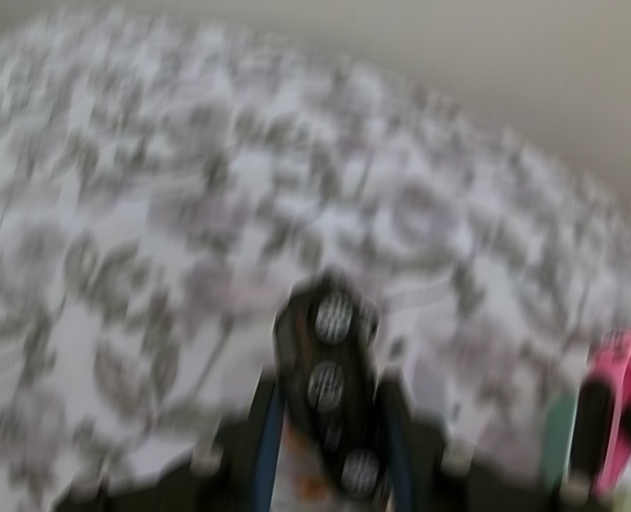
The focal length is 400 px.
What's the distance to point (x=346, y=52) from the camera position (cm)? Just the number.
45
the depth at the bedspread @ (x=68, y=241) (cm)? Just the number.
25
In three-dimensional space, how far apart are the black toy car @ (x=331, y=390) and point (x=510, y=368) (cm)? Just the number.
19
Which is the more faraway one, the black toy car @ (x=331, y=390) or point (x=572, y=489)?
black toy car @ (x=331, y=390)
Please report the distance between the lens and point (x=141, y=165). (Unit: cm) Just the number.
30
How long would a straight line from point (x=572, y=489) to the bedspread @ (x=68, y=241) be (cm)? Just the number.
31
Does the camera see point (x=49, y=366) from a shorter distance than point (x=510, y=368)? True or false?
True
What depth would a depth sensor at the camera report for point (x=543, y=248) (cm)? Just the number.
30
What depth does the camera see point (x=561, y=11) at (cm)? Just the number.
31
